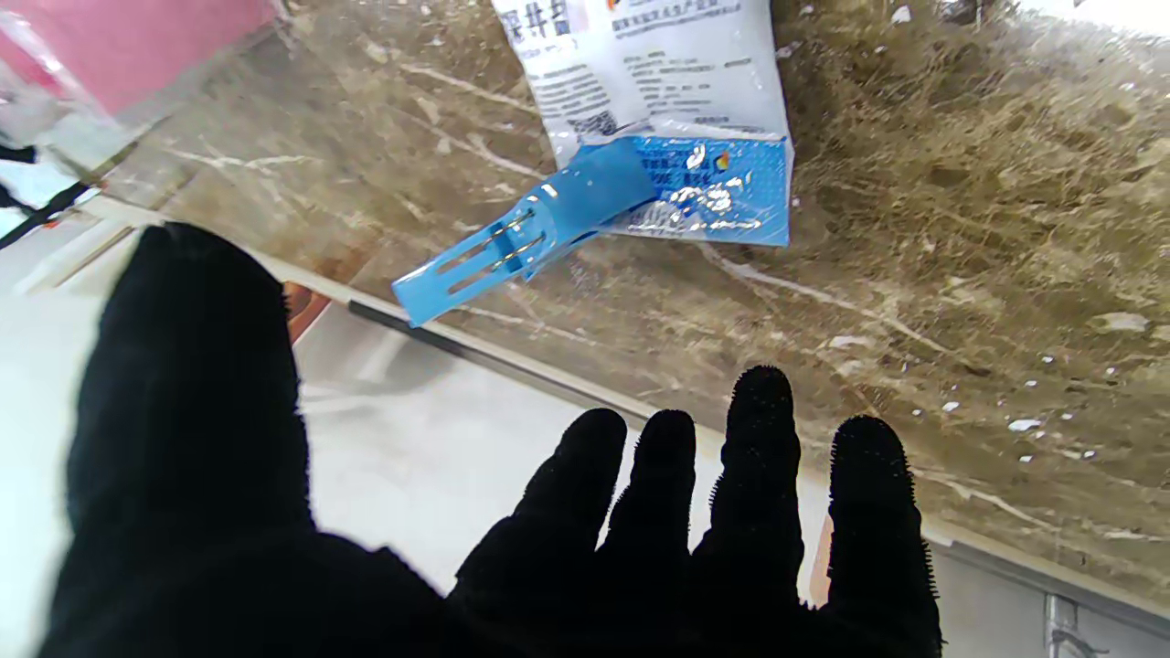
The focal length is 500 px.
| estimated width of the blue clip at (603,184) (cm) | 3.0 |
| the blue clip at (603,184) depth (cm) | 21.1 |
